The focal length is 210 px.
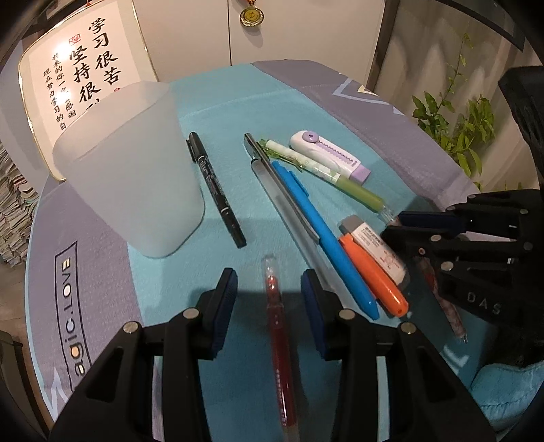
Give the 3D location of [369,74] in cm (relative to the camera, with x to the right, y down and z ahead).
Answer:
(38.8, -59.1, 61.6)

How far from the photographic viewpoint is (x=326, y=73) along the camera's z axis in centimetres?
32.7

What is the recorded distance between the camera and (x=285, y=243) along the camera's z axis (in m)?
0.140

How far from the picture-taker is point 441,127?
0.339m

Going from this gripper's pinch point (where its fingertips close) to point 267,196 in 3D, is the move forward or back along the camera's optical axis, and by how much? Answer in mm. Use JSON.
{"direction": "forward", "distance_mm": 31}

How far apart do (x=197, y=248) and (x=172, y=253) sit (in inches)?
0.74

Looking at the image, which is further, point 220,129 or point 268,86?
point 268,86

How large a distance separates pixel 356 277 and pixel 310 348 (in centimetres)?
5.1

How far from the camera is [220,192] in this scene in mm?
155

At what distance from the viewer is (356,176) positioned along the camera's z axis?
0.532 ft

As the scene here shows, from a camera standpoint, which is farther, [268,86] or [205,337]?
[268,86]

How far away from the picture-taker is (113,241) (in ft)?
0.441

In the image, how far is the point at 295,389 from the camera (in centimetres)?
9.0

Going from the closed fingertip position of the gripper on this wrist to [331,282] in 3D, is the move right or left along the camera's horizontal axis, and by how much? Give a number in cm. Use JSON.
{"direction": "right", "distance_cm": 3.6}

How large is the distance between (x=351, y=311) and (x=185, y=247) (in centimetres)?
11.3

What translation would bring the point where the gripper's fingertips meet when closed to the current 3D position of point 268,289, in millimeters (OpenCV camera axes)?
(-2, 6, -10)

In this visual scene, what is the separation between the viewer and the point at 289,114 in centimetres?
22.8

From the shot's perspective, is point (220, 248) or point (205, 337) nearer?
point (205, 337)

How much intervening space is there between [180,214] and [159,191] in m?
0.027

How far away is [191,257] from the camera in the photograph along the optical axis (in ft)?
0.435

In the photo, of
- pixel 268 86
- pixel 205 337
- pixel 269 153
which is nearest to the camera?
pixel 205 337

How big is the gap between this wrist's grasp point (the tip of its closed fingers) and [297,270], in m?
0.016

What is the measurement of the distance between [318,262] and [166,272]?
10.1cm

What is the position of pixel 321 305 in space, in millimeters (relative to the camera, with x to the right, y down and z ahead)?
(21, 37, 84)

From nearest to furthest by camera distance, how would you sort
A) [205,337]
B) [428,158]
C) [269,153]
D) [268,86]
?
[205,337]
[269,153]
[428,158]
[268,86]

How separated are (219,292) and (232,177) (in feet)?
0.348

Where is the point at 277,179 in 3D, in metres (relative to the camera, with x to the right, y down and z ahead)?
(0.004, -0.033, 0.160)
